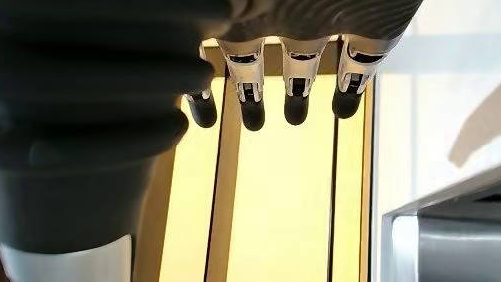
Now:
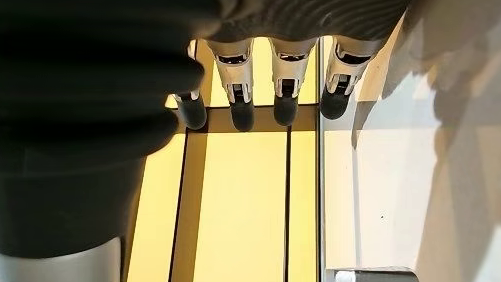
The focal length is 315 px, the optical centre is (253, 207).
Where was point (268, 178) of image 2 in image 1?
[312, 127]
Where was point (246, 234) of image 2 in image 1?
[285, 189]
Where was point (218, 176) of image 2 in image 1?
hidden
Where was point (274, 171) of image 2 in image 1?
[319, 119]
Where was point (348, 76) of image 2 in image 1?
moved
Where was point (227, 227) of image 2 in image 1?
[264, 181]
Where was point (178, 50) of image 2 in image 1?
on the gripper
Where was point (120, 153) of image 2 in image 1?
on the gripper
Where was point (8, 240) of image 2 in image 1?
on the gripper
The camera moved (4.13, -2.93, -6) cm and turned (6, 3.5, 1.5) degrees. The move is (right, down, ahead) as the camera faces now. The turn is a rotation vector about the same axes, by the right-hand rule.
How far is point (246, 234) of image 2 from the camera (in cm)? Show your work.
In image 1: (285, 189)
Lens distortion: small
Without the rotation = (285, 189) rotated by (-6, -3.5, -1.5) degrees = (266, 221)
Disparity in x = 266 - 246 = 20 px
Pixels from centre = 266 - 253 = 13 px
Depth = (focal length * move right - pixels from centre * move ahead) / disparity = (315 * 4.13 - 13 * (-6)) / 20 = (1300.95 - (-78)) / 20 = 1378.95 / 20 = 68.9 cm
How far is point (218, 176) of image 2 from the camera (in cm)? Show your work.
In image 1: hidden, so can't triangulate
Depth by eye ≈ 73.6 cm
